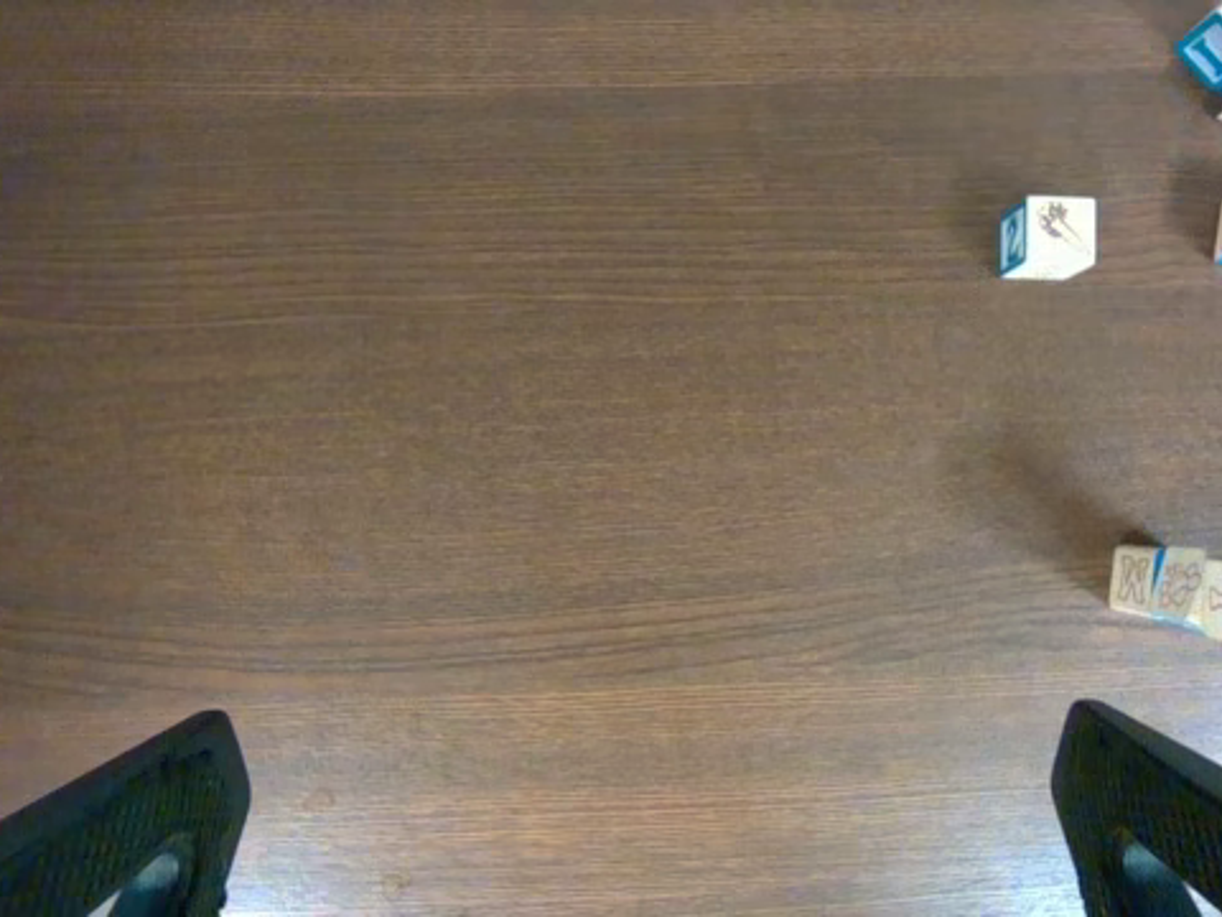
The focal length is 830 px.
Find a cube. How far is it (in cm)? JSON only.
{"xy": [1047, 227], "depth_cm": 36.0}
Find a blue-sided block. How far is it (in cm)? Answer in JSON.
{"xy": [1218, 54], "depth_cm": 38.1}
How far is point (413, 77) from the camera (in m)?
0.389
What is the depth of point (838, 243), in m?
0.389
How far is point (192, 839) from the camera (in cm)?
8.5
